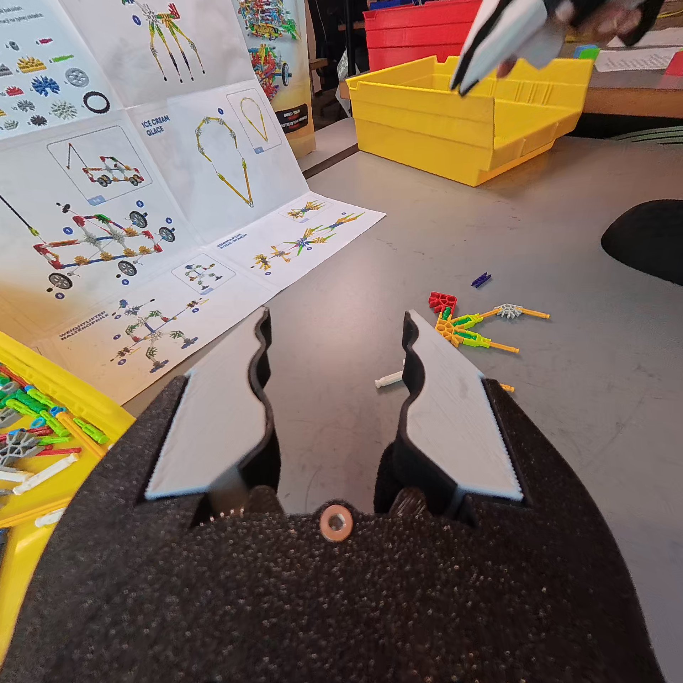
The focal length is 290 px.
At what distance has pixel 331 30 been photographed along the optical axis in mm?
2903

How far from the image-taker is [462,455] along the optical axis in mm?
68

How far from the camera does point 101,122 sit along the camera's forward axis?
0.27 metres

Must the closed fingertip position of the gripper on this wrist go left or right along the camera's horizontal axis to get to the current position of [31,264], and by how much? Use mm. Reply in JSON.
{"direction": "left", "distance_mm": 288}

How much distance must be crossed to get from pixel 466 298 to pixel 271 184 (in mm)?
314

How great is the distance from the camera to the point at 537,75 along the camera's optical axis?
1.429 feet

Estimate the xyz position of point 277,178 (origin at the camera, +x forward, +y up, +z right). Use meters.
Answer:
(0.407, 0.232, -0.091)

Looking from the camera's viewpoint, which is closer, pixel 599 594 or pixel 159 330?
pixel 599 594

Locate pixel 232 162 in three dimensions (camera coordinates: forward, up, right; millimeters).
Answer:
(365, 229, -138)

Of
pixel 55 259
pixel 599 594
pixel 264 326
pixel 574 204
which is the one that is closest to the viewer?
pixel 599 594

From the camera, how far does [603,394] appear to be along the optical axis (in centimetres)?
19.3

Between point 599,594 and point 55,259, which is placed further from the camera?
point 55,259

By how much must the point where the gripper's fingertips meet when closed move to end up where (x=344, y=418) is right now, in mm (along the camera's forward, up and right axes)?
(48, -68, 2)

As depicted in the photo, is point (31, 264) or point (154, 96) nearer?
point (31, 264)

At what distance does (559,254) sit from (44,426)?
0.47 metres

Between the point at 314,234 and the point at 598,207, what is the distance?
341 millimetres

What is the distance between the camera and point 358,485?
0.17 metres

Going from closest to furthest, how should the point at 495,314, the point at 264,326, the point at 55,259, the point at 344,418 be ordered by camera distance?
the point at 264,326 < the point at 344,418 < the point at 495,314 < the point at 55,259

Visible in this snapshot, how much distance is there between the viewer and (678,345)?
0.691 feet

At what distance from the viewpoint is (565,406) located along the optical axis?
7.49 inches

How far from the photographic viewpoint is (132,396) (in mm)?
230

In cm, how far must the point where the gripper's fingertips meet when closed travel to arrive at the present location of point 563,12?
27.6

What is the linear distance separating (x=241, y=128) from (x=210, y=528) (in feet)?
1.47

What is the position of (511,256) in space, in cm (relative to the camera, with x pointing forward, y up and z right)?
(29.8, 8.9, 17.7)

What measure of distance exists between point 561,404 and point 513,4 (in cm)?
29.1

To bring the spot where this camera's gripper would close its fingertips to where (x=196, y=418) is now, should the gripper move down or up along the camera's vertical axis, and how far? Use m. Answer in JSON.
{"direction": "down", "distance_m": 0.035}

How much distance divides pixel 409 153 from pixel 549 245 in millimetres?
279
